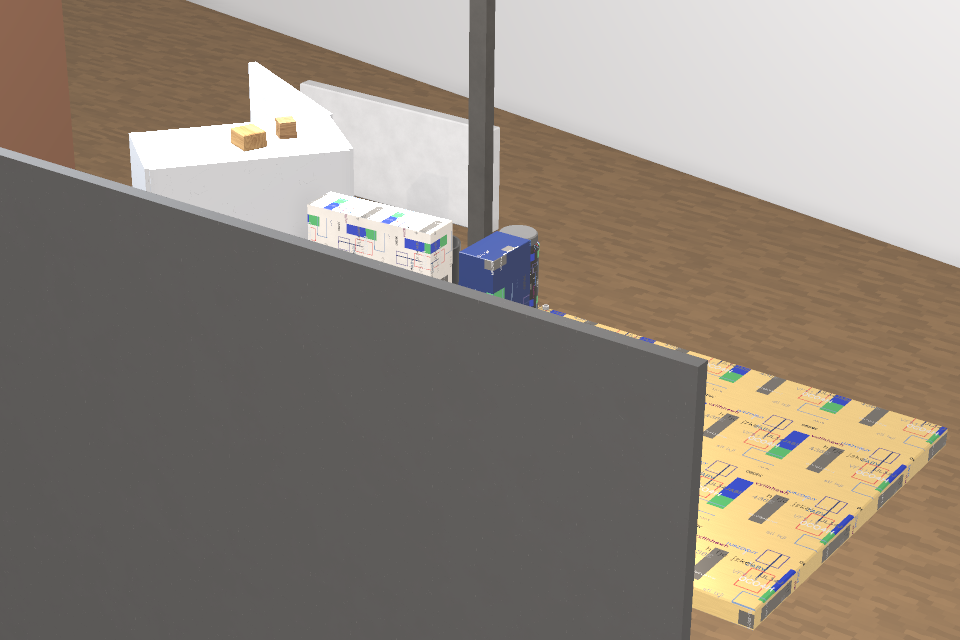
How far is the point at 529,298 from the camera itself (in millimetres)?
2995

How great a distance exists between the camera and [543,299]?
5.37 metres

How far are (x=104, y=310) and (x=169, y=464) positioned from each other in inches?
8.44

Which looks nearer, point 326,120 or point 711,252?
point 326,120

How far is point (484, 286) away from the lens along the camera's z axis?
2908 millimetres

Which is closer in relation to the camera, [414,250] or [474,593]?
[474,593]

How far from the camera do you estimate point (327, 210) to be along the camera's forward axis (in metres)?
2.75

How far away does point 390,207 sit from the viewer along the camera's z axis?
108.29 inches

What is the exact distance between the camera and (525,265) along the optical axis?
296.0cm

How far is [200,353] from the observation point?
2476 millimetres

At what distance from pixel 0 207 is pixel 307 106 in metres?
0.62

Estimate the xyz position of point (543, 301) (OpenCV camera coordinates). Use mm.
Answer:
(169, -49, 5354)

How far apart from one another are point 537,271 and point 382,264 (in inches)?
31.64

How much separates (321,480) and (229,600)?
0.928 feet

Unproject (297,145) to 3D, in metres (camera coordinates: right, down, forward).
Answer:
(-0.263, -0.252, 2.905)

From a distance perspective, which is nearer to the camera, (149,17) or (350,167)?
(350,167)

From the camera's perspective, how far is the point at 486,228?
15.598ft
